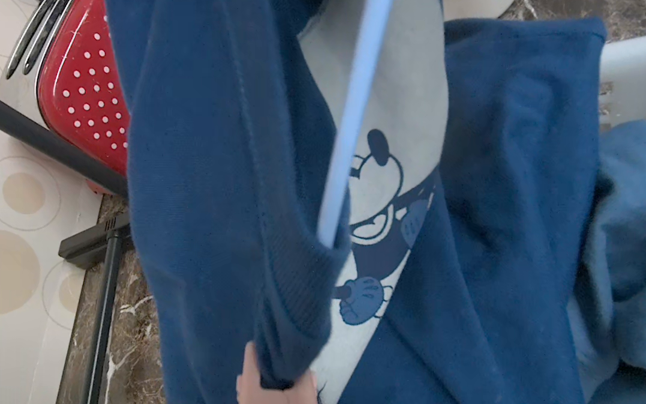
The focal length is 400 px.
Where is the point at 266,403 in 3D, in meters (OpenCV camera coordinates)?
(-0.013, 0.042, 0.088)

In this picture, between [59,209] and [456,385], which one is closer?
[456,385]

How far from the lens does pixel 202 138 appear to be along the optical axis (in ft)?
0.389

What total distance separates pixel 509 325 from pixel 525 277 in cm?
2.1

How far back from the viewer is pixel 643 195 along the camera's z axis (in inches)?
7.05

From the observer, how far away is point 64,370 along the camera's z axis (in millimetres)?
508

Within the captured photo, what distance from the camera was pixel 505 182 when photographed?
0.201 meters

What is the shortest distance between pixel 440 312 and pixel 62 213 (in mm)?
605

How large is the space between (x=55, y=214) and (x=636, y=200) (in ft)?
2.205

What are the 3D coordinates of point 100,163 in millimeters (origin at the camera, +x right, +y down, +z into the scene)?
(-241, -39, 412)

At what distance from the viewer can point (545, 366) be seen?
0.183m

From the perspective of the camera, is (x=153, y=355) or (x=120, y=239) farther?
(x=120, y=239)

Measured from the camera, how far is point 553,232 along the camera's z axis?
0.195 meters

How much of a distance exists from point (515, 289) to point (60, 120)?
45.5cm

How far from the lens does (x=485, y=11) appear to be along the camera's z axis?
37.9 centimetres

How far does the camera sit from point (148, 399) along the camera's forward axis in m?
0.411

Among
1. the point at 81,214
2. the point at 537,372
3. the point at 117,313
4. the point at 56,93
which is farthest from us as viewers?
the point at 81,214
